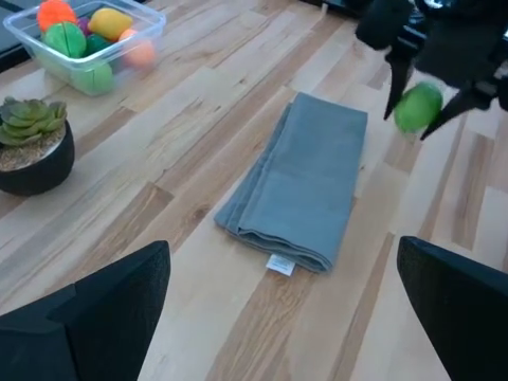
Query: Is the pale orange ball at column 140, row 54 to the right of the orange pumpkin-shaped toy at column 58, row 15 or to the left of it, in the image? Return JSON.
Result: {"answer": "right"}
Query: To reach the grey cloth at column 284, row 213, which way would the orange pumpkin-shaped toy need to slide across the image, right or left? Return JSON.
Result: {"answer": "right"}
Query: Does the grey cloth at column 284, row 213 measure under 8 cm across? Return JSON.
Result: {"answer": false}
